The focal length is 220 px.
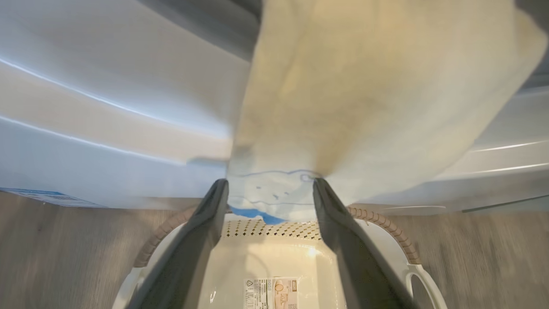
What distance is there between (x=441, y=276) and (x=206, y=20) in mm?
542

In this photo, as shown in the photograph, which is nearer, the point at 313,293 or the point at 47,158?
the point at 47,158

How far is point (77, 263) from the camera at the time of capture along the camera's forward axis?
290 millimetres

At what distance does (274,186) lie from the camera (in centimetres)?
12.2

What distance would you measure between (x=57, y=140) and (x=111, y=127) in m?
0.025

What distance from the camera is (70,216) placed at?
0.306m

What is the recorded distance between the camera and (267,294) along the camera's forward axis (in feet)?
1.049

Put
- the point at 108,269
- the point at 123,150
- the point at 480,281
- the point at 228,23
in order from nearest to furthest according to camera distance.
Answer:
the point at 228,23 < the point at 123,150 < the point at 108,269 < the point at 480,281

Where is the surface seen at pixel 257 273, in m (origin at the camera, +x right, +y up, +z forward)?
(-0.025, -0.176, 0.326)

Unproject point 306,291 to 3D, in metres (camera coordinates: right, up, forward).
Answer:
(0.048, -0.206, 0.334)

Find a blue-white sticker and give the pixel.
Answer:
[48, 196]

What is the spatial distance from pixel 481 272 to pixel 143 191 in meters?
0.608

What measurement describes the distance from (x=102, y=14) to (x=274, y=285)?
0.357m

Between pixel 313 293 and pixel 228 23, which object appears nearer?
pixel 228 23

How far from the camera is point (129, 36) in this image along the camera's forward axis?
0.070 m

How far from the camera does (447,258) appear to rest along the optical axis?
41.8 cm

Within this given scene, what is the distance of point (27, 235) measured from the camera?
0.942 feet

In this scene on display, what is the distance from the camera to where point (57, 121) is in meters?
0.090
